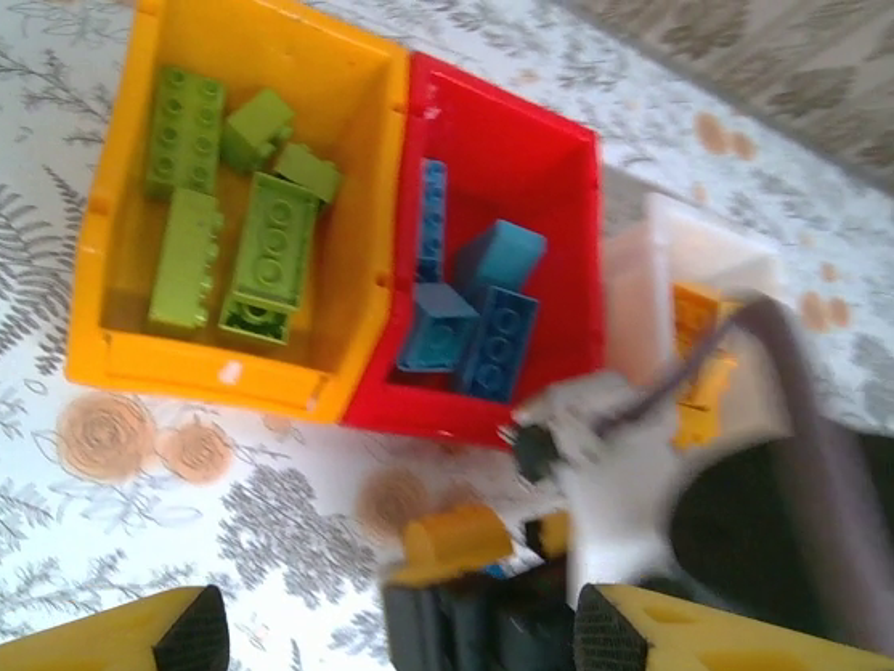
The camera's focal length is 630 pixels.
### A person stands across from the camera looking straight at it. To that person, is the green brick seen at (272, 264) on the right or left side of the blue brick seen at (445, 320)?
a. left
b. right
b. right

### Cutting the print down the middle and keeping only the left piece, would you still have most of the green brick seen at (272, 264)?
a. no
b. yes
b. yes

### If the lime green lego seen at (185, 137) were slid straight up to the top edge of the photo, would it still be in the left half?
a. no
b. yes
b. yes

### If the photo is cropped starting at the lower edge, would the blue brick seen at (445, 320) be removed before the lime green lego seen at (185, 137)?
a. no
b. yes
b. yes

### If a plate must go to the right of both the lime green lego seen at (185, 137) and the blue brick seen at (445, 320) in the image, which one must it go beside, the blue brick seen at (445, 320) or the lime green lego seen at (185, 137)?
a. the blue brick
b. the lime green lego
a. the blue brick

